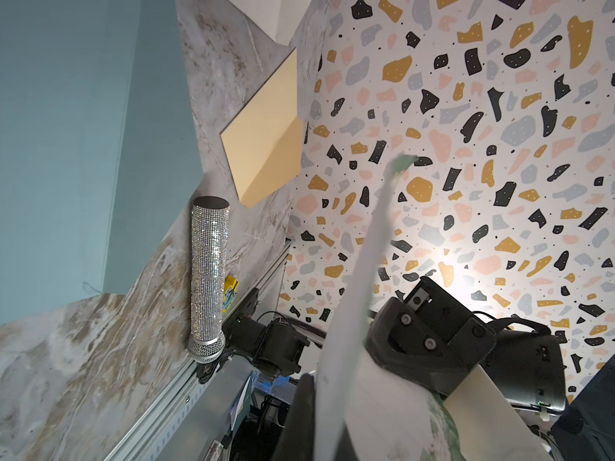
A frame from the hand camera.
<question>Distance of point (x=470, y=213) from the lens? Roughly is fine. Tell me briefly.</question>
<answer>Close to 24 inches.</answer>
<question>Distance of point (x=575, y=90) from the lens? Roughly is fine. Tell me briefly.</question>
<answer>Close to 19 inches.</answer>
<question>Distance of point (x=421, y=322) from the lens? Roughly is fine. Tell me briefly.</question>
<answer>Close to 7 inches.</answer>
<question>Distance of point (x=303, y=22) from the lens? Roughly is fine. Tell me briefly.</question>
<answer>Close to 16 inches.</answer>
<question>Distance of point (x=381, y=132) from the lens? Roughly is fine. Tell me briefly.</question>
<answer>Close to 24 inches.</answer>
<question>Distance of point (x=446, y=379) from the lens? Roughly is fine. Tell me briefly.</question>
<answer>Close to 6 inches.</answer>
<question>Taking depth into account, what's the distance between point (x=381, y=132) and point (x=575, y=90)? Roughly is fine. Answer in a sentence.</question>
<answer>It's about 14 inches.</answer>
